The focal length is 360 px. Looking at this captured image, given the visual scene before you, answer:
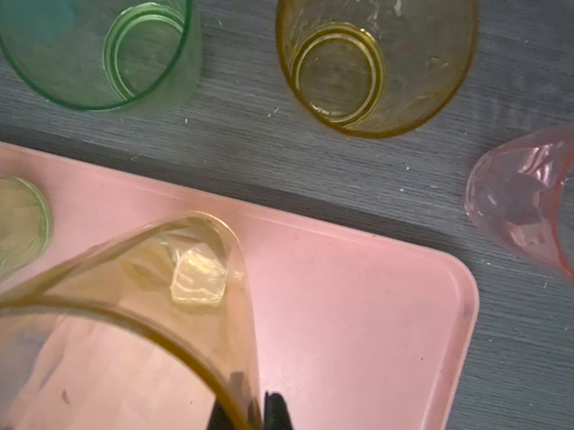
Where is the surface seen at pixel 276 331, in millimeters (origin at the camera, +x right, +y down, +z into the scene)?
(-9, 77, 256)

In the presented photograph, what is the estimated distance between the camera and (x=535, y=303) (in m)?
0.267

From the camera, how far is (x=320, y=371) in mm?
261

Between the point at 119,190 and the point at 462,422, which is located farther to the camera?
the point at 462,422

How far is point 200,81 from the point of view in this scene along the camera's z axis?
0.762ft

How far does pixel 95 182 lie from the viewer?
0.766 ft

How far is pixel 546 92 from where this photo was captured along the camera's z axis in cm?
24.8

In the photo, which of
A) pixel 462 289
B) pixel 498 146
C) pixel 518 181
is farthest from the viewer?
pixel 462 289

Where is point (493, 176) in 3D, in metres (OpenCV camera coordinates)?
(0.119, -0.021, 0.213)

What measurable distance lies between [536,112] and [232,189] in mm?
211

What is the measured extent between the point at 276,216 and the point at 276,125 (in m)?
0.058

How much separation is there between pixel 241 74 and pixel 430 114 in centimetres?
13.0

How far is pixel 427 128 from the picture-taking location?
0.246 meters

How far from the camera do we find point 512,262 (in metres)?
0.262

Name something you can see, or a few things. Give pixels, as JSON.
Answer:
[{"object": "short amber glass", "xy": [376, 23]}]

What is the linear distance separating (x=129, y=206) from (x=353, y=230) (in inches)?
5.97

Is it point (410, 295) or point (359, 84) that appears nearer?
point (359, 84)

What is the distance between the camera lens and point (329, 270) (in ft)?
0.827
